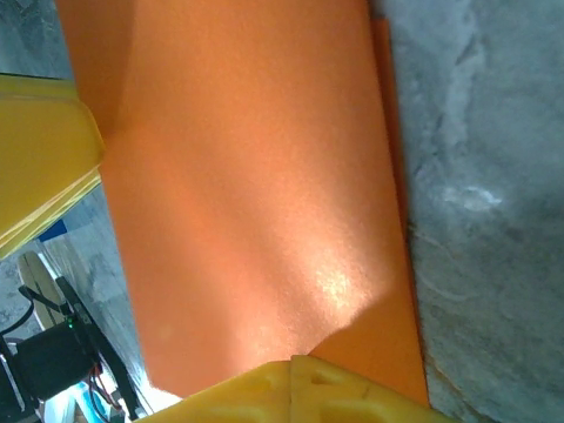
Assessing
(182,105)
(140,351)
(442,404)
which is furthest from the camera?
(140,351)

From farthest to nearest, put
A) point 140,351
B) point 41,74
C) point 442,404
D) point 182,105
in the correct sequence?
point 140,351 → point 41,74 → point 182,105 → point 442,404

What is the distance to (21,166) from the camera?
0.098 m

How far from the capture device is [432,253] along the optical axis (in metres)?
0.056

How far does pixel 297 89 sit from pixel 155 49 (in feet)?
0.135

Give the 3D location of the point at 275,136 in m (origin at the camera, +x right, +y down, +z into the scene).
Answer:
(-0.001, -0.011, 0.070)

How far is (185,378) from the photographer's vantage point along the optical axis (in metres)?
0.148

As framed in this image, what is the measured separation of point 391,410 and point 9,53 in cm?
27.2

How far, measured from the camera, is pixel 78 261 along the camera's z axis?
35.9cm

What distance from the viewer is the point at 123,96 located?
108 mm

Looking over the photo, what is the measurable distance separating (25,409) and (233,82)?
44.1 centimetres

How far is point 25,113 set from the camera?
0.321 feet

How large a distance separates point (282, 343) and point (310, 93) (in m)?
0.052

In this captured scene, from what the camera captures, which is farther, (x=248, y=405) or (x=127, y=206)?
(x=127, y=206)

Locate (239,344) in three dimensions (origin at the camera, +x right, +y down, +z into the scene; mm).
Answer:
(-10, 31, 107)

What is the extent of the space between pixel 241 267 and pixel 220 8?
0.048 meters

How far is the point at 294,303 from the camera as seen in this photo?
82 mm

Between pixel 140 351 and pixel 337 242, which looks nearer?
pixel 337 242

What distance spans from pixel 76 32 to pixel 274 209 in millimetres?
84

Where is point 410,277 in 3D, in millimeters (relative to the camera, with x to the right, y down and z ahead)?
(17, 9, 61)

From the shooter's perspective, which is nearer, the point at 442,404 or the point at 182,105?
the point at 442,404

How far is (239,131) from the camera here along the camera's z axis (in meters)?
0.077

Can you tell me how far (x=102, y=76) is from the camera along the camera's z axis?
0.376 ft
